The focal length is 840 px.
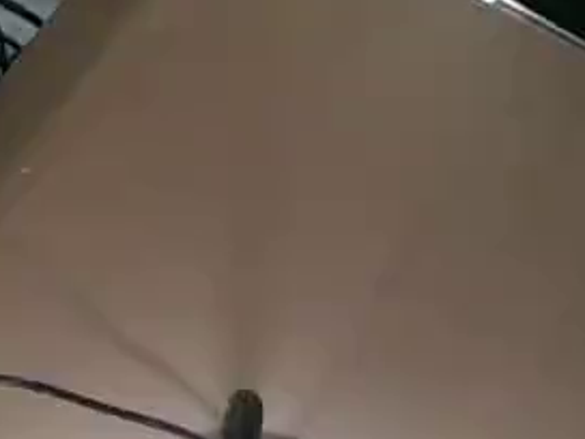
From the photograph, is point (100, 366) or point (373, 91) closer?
point (100, 366)

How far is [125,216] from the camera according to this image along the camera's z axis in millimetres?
532

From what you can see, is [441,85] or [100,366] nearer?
[100,366]

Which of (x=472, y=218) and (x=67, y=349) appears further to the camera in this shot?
(x=472, y=218)

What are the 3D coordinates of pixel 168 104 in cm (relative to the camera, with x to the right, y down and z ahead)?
(-8.3, -7.6, 56.4)

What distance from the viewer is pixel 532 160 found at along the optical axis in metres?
0.57

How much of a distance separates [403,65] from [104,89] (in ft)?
0.67

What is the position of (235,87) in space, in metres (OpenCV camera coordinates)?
(-0.039, -0.088, 0.572)

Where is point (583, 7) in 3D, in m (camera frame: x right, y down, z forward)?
(0.292, -0.211, 0.885)

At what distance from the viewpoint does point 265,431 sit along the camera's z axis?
486 millimetres

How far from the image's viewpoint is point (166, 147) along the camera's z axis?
55.2 centimetres

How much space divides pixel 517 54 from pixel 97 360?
350 millimetres

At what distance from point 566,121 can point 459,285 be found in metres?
0.14

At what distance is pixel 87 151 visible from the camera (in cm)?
54.7

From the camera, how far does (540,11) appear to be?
0.89m

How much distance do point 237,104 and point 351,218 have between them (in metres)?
0.11

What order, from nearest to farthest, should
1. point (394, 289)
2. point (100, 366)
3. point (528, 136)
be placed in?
point (100, 366) → point (394, 289) → point (528, 136)

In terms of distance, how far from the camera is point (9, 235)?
521mm

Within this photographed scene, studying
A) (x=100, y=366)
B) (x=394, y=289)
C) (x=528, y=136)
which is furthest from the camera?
(x=528, y=136)

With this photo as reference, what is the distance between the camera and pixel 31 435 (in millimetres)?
475

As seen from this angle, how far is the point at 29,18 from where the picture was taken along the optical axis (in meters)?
0.58

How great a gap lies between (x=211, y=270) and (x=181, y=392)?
3.15 inches

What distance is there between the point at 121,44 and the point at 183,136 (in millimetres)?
82
